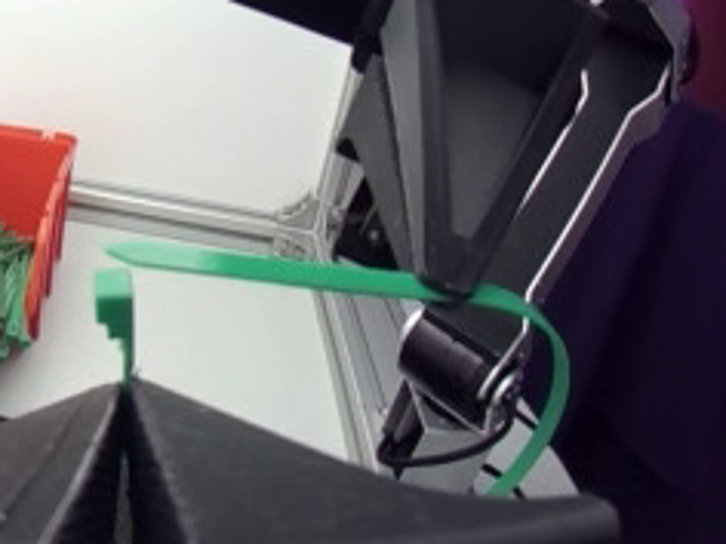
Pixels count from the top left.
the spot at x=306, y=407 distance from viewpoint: 58.3 centimeters
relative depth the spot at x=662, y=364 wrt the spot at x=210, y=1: 33.3 centimeters
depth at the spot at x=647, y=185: 95.2 centimeters
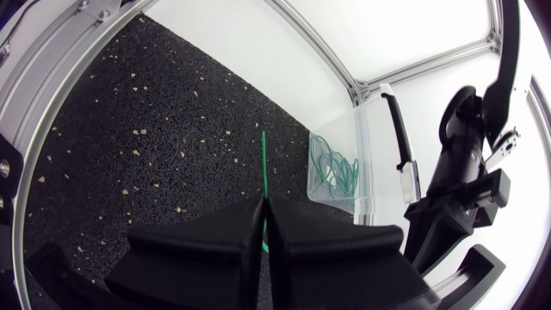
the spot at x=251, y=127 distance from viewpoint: 27.5 centimeters
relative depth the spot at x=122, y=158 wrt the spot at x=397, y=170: -5.7 centimeters
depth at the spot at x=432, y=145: 45.4 centimeters
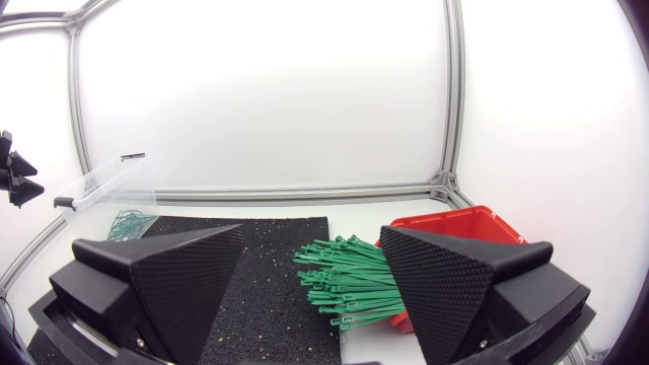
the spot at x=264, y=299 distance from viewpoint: 32.1 centimeters
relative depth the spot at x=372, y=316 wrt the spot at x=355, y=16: -26.7 centimeters
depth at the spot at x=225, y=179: 65.0 centimeters
